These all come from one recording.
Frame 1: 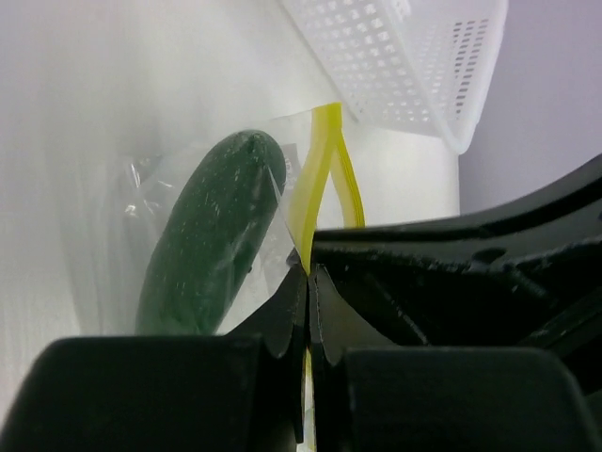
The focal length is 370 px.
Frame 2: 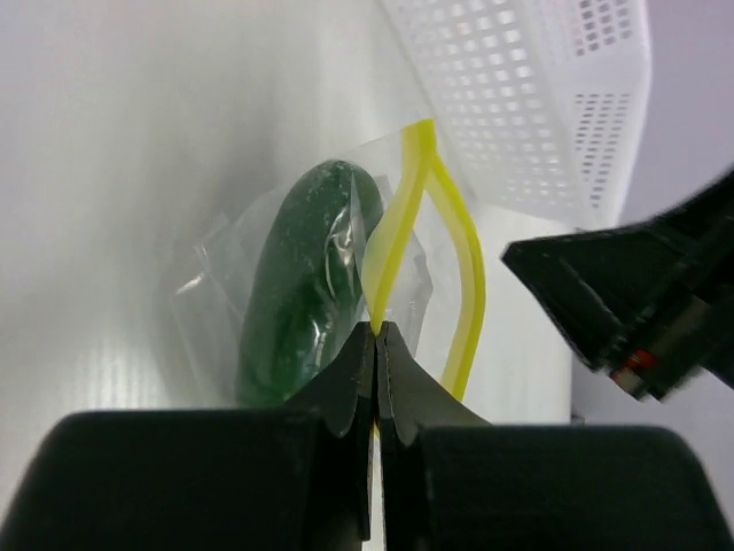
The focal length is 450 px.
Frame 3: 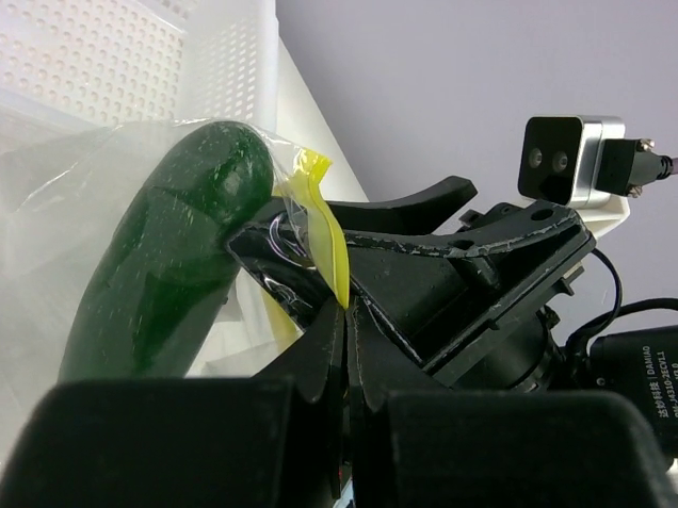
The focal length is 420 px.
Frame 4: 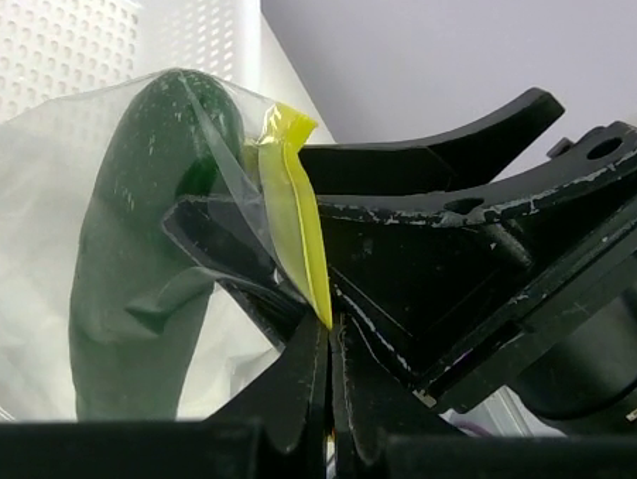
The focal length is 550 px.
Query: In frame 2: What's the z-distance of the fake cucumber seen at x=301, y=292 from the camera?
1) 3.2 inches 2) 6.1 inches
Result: 2) 6.1 inches
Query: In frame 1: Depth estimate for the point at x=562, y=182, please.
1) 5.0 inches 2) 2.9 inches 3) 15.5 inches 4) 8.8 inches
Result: 1) 5.0 inches
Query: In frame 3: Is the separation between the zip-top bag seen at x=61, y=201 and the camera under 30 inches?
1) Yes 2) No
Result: 1) Yes
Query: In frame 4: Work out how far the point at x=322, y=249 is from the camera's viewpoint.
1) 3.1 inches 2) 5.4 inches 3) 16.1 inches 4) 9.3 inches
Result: 2) 5.4 inches
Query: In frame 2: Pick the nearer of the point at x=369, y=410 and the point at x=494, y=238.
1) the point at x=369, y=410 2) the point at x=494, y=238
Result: 1) the point at x=369, y=410
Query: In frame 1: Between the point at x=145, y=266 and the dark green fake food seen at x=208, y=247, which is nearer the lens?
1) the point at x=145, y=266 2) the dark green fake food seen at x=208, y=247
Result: 2) the dark green fake food seen at x=208, y=247
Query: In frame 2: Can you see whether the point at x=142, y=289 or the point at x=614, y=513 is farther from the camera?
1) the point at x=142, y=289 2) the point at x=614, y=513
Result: 1) the point at x=142, y=289
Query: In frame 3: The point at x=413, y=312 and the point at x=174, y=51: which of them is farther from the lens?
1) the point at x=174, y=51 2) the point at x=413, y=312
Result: 1) the point at x=174, y=51
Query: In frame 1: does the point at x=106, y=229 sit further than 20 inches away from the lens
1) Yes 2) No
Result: 2) No
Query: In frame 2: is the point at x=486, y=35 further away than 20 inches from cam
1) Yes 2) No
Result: 2) No
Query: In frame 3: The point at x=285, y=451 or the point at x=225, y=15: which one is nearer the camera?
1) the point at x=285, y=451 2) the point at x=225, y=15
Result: 1) the point at x=285, y=451
